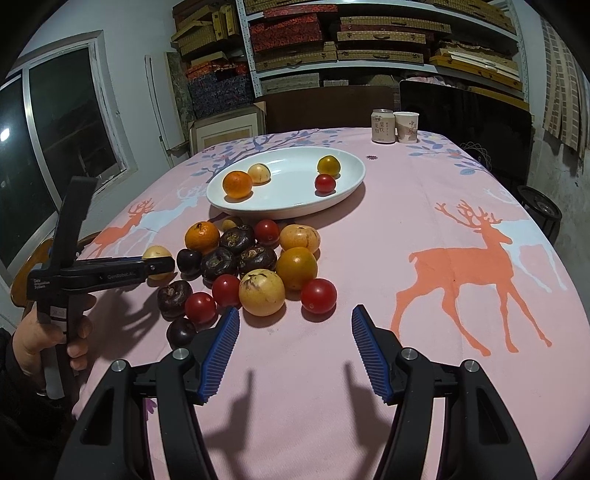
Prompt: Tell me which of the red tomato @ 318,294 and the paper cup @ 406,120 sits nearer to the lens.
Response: red tomato

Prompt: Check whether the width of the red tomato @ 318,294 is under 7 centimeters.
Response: yep

